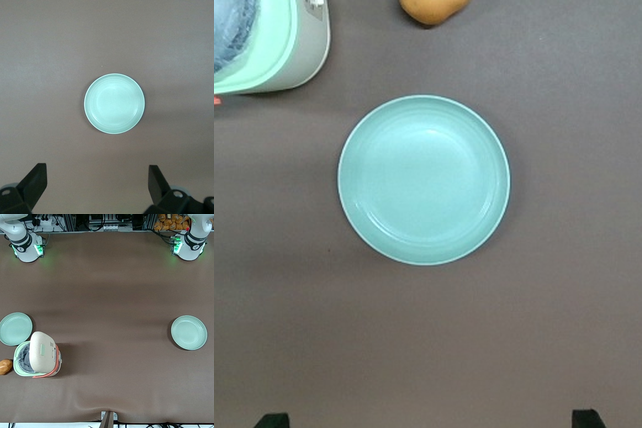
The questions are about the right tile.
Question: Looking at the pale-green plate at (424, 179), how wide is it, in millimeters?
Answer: roughly 201 millimeters

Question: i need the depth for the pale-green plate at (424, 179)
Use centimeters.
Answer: About 56.5 centimeters.

